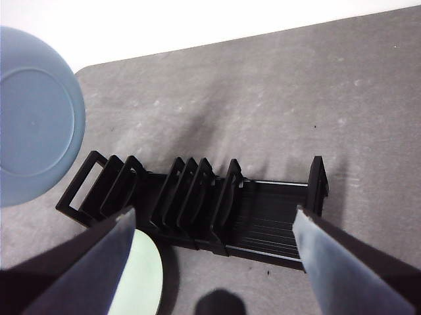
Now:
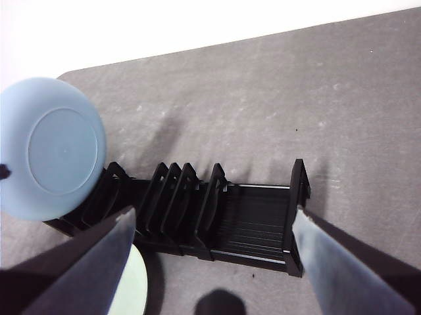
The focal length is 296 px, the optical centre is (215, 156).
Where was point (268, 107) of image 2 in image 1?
[286, 103]
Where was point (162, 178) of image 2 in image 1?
[178, 172]
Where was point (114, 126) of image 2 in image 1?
[131, 120]
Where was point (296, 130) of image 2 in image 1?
[315, 126]
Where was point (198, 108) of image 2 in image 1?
[215, 103]
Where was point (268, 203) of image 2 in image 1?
[284, 200]
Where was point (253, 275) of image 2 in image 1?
[268, 272]
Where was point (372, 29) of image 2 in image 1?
[396, 23]
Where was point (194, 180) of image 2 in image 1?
[210, 175]
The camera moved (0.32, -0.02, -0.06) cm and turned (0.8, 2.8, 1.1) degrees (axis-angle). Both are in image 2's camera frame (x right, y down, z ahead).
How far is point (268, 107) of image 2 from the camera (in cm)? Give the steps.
In image 1: (286, 103)
Lens distortion: small
Without the rotation = (286, 103) rotated by (-0.8, -2.8, -1.1) degrees = (270, 107)
Parallax in x = 270 - 268 = 2 px, too small to triangulate
Depth ≈ 53.8 cm
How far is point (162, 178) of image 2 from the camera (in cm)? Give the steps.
In image 1: (178, 172)
Lens distortion: small
Without the rotation = (178, 172) rotated by (-0.8, -2.8, -1.1) degrees = (164, 177)
Parallax in x = 164 - 162 = 2 px, too small to triangulate
Depth ≈ 43.8 cm
